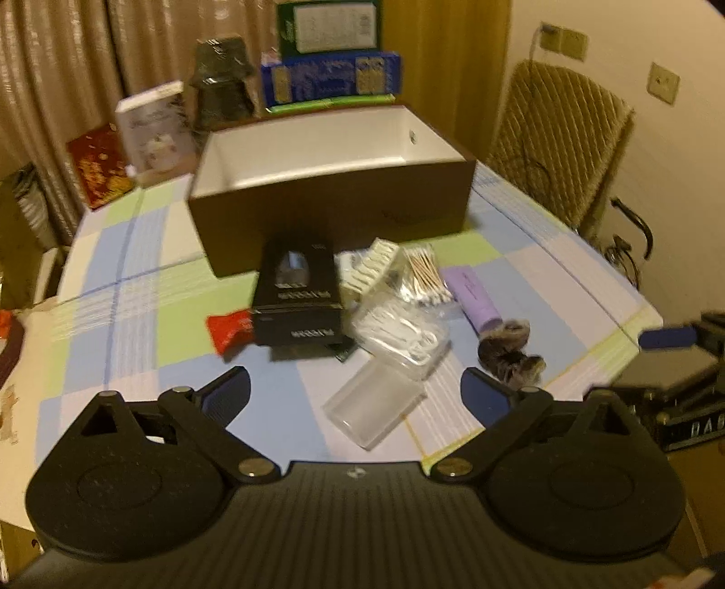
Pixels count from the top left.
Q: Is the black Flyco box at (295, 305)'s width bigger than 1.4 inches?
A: yes
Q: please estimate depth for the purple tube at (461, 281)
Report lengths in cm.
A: about 36.6 centimeters
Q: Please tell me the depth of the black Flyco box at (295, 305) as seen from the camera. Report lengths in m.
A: about 0.279 meters
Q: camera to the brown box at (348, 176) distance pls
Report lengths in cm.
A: about 34.8 centimeters
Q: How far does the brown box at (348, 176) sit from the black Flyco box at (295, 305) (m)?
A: about 0.156 meters
